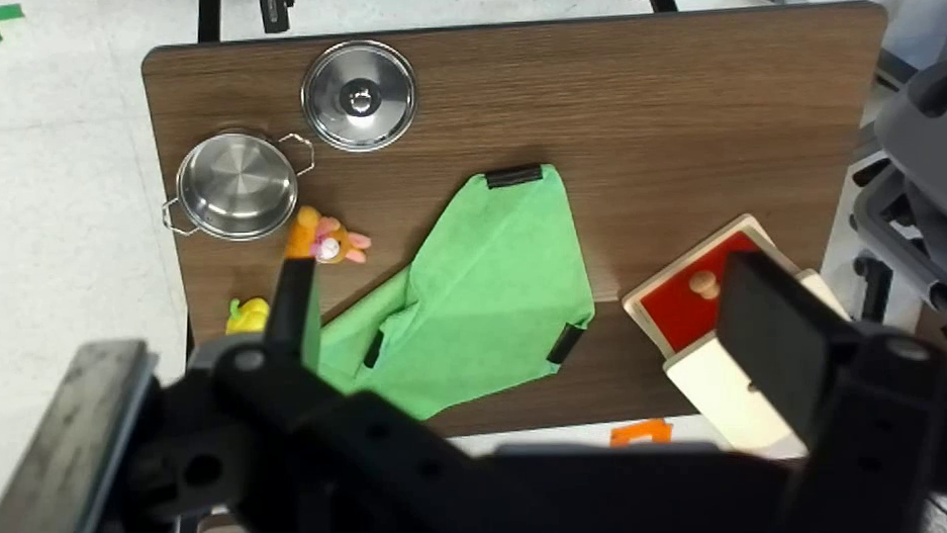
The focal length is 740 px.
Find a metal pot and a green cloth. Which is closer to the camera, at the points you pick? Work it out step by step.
Metal pot: at (237, 186), depth ≈ 67.8 cm
Green cloth: at (489, 278), depth ≈ 75.2 cm
Compare the depths: 67.8 < 75.2
Answer: metal pot
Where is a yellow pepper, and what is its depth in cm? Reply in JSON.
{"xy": [247, 316], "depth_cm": 72.6}
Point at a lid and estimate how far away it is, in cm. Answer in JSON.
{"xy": [360, 97], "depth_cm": 65.4}
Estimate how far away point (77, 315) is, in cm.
153.3
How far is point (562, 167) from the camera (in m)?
0.704
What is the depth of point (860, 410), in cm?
9.6
